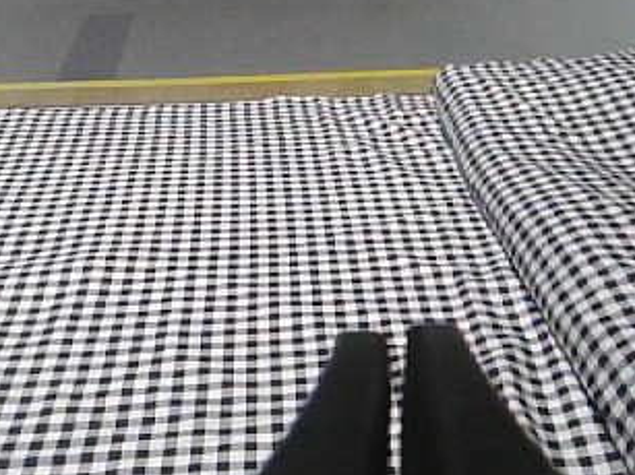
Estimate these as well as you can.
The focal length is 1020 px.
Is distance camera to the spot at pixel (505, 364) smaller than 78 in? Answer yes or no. yes
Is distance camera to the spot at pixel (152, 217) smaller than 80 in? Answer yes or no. yes
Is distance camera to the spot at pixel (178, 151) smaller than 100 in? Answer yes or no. yes
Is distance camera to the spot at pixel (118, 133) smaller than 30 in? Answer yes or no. no
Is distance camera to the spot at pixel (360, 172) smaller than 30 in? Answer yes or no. no
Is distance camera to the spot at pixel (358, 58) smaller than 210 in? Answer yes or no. yes
